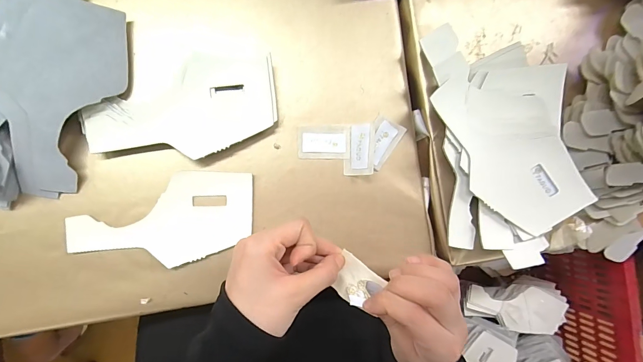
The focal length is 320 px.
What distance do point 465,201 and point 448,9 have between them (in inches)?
8.15

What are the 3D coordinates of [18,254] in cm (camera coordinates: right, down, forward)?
(-29.8, 7.2, 29.8)

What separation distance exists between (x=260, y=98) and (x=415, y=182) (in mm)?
187

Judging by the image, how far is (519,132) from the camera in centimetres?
34.2

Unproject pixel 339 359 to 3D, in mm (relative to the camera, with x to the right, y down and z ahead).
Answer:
(21, 213, 383)

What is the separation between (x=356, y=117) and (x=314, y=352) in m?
0.277

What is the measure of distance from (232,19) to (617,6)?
42.7 centimetres

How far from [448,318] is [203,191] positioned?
248mm

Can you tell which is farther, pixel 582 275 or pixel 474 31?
pixel 582 275

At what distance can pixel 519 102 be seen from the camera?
0.341m

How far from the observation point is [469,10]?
0.369 m

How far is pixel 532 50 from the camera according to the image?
14.86 inches

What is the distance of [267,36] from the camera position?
341 millimetres

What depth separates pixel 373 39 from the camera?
1.178ft

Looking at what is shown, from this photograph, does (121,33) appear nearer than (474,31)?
Yes

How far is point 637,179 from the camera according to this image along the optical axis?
13.40 inches

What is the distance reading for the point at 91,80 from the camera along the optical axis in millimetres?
294

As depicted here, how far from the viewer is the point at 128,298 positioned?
0.313m

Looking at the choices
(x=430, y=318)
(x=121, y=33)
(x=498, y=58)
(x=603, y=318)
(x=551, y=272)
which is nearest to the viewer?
(x=430, y=318)

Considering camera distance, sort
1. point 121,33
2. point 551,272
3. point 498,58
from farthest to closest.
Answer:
point 551,272
point 498,58
point 121,33

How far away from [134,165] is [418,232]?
30.6cm

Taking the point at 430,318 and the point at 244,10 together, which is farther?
the point at 244,10

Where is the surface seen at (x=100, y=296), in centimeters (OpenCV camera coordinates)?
(-22.3, 11.7, 31.1)
